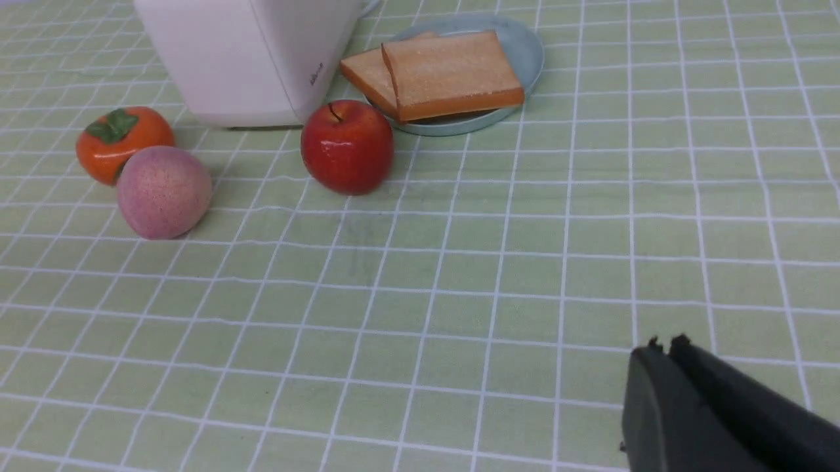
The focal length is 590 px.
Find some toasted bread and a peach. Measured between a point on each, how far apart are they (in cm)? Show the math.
Toasted bread: pixel (453, 77), depth ~ 54.7 cm
Peach: pixel (165, 184), depth ~ 50.2 cm
Gap in the image plane ~ 26.5 cm
Depth gap = 54.7 - 50.2 = 4.5 cm
Straight-line distance = sqrt(gap in the image plane**2 + depth gap**2) = sqrt(26.5**2 + 4.5**2) = 26.9 cm
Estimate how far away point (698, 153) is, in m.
0.493
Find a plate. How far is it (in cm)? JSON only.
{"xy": [520, 41], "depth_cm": 62.6}
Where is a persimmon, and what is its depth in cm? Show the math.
Location: (129, 130)
Opposite edges: (83, 167), (160, 115)
Size in the image = sqrt((160 - 83)**2 + (167 - 115)**2) = 93 px
True size ~ 8.6 cm
Depth = focal length * true size / size in the image = 590 * 8.6 / 93 = 54.6 cm
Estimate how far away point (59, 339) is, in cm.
49.9
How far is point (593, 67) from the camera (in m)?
0.592
